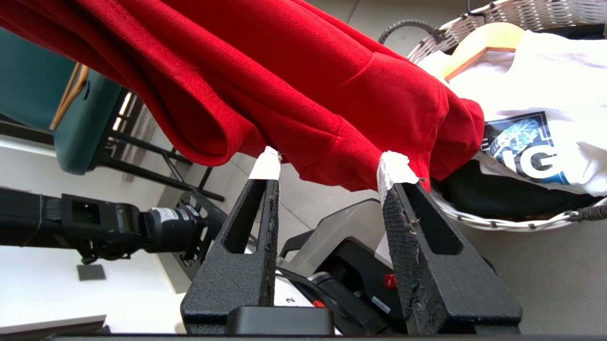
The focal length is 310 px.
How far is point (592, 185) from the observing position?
360 mm

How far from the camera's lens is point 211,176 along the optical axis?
4.935 ft

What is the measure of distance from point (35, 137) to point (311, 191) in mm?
1200

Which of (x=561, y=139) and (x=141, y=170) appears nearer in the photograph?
(x=561, y=139)

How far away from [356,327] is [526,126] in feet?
1.185

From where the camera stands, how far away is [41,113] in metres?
1.103

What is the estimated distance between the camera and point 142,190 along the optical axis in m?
1.580

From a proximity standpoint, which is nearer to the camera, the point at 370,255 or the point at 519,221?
the point at 519,221

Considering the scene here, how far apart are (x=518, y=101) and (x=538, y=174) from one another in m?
0.107

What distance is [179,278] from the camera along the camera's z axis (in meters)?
1.450

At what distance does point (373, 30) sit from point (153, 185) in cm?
130.3

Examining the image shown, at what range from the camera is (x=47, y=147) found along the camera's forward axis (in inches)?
51.69

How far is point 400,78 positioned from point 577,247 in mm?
629

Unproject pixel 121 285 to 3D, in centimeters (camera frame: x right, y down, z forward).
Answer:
(-76.9, 48.1, 126.9)

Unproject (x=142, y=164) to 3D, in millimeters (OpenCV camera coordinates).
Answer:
(-812, -26, 1524)

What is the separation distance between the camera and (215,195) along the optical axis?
1.386 meters

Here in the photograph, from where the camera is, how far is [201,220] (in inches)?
24.14

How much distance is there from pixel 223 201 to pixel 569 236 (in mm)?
1199

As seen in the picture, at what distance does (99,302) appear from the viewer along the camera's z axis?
1.154 m

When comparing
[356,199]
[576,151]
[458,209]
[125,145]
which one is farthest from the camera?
[125,145]

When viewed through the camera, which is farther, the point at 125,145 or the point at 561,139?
the point at 125,145

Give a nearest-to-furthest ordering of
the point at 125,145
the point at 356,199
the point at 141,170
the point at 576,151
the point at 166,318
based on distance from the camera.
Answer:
the point at 166,318 → the point at 576,151 → the point at 356,199 → the point at 141,170 → the point at 125,145

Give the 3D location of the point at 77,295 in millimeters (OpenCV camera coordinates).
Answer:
(-854, 471, 1138)
